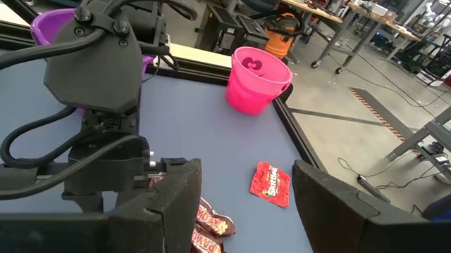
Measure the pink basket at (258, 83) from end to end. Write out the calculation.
Physical span: about 16.9 cm
Opposite edges: (250, 114), (265, 52)
Span in the image = sqrt((265 - 250)^2 + (114 - 52)^2) = 64 px
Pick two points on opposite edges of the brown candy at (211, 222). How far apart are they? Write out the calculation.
Physical span: about 2.9 cm
Opposite edges: (206, 230), (218, 214)
Span in the image = sqrt((218 - 206)^2 + (230 - 214)^2) = 20 px
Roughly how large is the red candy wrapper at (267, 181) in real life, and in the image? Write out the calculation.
Physical span: about 7.2 cm
Opposite edges: (253, 176), (288, 190)
Span in the image = sqrt((288 - 253)^2 + (190 - 176)^2) = 38 px
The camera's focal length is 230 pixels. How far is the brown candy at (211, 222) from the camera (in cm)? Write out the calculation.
Distance from the camera = focal length * physical span / span in the image = 230 * 2.9 / 20 = 33.4 cm
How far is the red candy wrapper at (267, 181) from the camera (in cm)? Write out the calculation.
Distance from the camera = focal length * physical span / span in the image = 230 * 7.2 / 38 = 43.6 cm
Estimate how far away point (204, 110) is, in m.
0.517
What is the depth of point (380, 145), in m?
2.523
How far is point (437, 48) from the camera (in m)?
4.972
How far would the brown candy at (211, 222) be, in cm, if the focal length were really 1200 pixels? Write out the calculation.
Distance from the camera = focal length * physical span / span in the image = 1200 * 2.9 / 20 = 174.0 cm
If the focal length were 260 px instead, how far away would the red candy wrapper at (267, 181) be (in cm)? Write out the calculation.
Distance from the camera = focal length * physical span / span in the image = 260 * 7.2 / 38 = 49.3 cm
